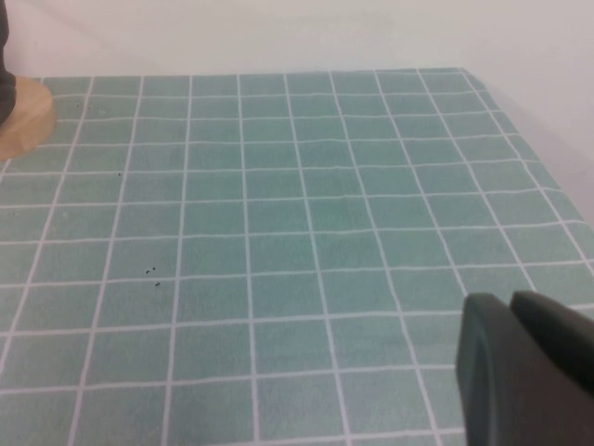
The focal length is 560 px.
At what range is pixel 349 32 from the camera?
2.198ft

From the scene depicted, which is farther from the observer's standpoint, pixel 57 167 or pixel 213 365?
pixel 57 167

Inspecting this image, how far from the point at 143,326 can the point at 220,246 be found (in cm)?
9.6

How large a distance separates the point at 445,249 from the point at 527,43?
38.5 cm

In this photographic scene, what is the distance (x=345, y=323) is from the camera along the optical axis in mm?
395

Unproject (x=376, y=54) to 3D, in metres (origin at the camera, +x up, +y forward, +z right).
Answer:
(0.215, 0.691, 0.106)

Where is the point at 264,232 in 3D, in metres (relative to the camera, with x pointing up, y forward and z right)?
(-0.003, 0.467, -0.020)

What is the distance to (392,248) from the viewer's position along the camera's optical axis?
462 mm

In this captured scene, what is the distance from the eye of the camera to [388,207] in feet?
1.661

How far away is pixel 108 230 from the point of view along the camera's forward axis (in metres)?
0.456

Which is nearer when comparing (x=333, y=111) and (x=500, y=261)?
(x=500, y=261)

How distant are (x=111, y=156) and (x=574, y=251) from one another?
16.72 inches

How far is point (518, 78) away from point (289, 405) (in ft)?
1.900

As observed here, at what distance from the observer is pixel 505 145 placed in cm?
60.9

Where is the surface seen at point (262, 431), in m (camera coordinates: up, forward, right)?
(-0.117, 0.327, -0.016)

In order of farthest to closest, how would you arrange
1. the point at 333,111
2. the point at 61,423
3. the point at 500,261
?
the point at 333,111 → the point at 500,261 → the point at 61,423

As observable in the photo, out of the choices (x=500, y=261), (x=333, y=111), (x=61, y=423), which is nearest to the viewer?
(x=61, y=423)

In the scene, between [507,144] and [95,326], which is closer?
[95,326]

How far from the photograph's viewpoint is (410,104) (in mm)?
669

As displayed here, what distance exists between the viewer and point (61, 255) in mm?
430

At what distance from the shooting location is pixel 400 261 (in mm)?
451

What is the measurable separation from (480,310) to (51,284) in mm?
368

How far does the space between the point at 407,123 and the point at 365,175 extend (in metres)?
0.126
